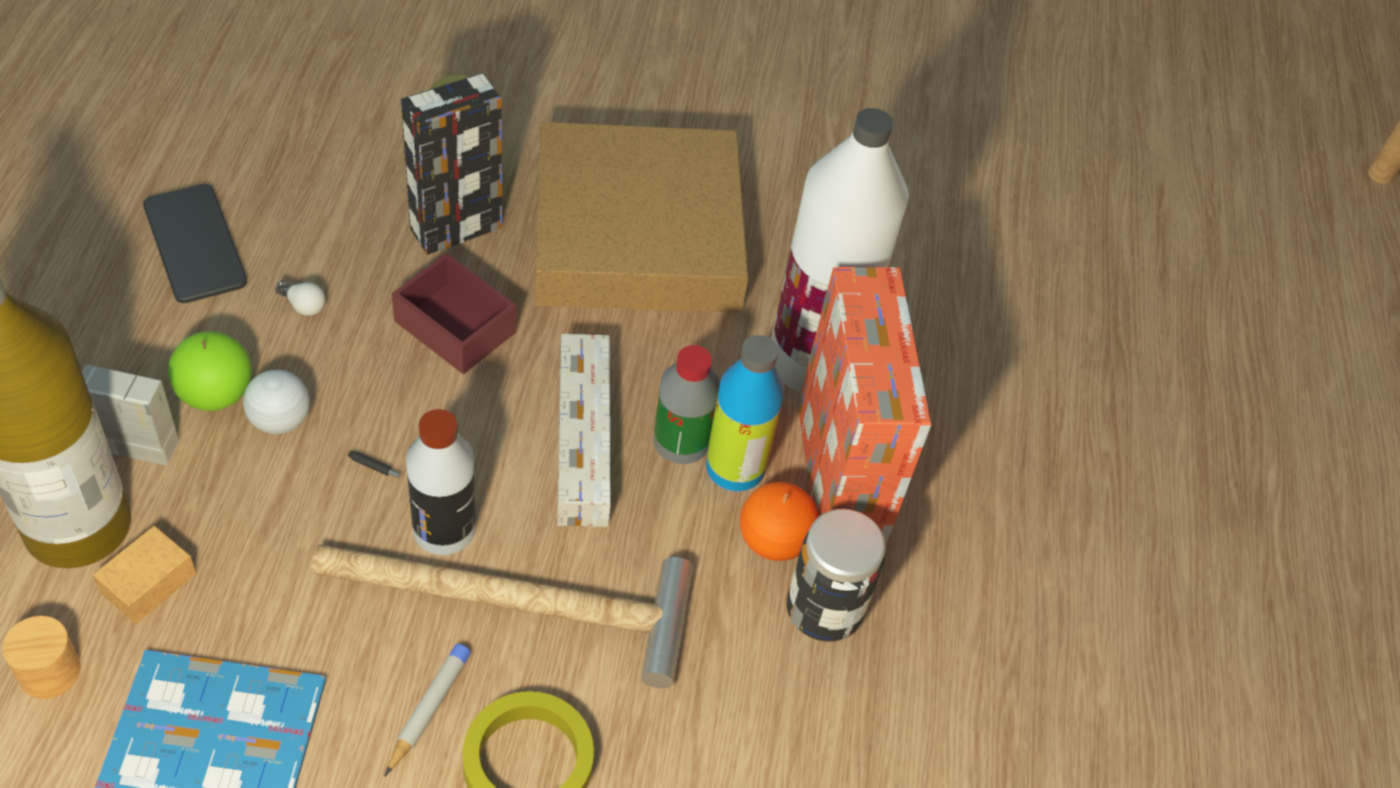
Operator: i need the depth for the ball located at column 276, row 401
I need it in meters.
Robot: 1.34 m
Operator: I need to know if the box located at column 863, row 397 is closer than 0.7 m to the camera.
Robot: No
Operator: When you look at this photo, can you tell me which of the two, point column 569, row 206 or the jar located at column 835, row 575, is positioned farther away from the camera that took it?
Robot: Point column 569, row 206
Operator: From point column 190, row 779, how far is the ball located at column 276, row 401? I need it in meters.
Robot: 0.33 m
Operator: Which has the lower depth value, point column 139, row 389 or point column 345, row 148?
Robot: Point column 139, row 389
Operator: Tell me which of point column 190, row 779 and point column 421, row 325 sits nearer to the lens.
Robot: Point column 190, row 779
Operator: How far do you reckon the jar located at column 835, row 575 is from the box located at column 863, row 397? I need it in meters.
Robot: 0.14 m
